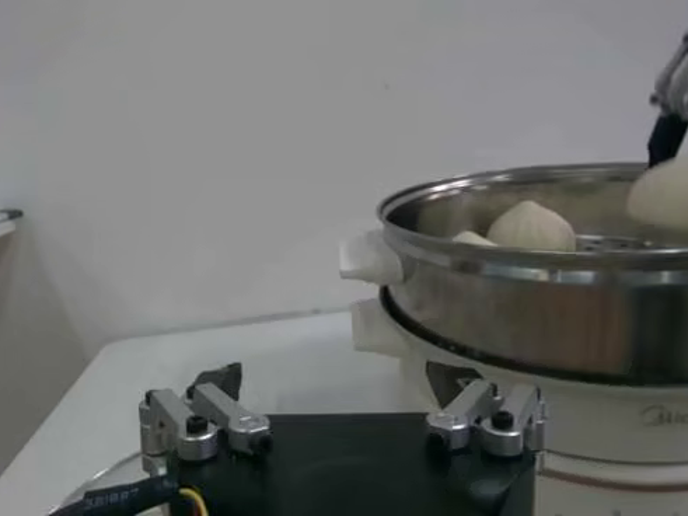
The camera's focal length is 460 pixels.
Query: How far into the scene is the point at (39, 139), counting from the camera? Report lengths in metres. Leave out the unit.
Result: 0.616
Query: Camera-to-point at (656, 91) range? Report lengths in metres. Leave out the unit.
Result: 0.377
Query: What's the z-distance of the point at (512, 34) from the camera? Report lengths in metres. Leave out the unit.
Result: 0.635
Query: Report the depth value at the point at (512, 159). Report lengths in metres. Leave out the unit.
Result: 0.687
